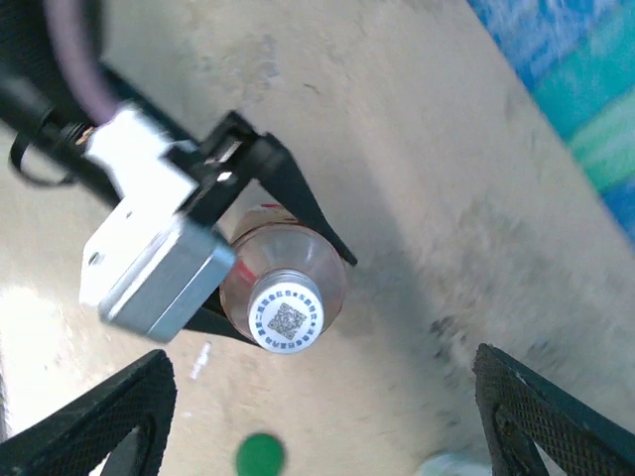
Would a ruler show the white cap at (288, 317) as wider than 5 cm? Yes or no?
no
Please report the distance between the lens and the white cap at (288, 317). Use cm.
Maybe 15.0 cm.
